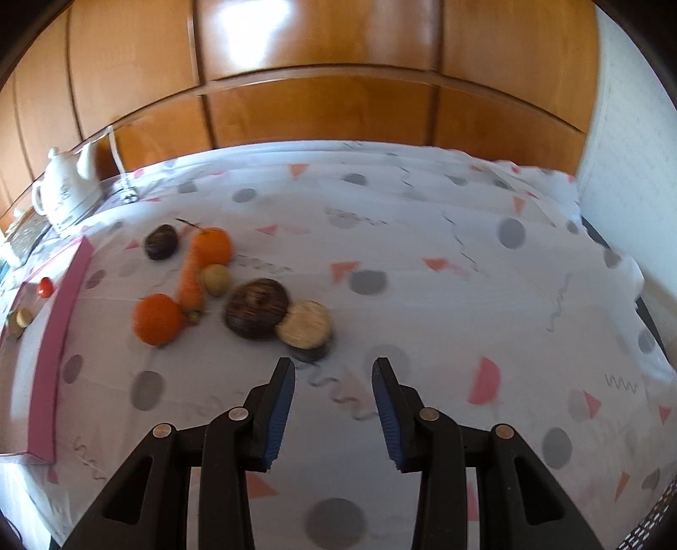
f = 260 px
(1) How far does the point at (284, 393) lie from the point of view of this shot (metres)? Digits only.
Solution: 0.094
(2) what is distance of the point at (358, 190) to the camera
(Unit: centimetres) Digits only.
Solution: 28.8
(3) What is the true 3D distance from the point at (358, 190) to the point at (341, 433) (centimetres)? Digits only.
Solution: 25.7
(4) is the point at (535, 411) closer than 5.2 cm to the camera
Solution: no
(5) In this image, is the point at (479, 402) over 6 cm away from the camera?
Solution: yes
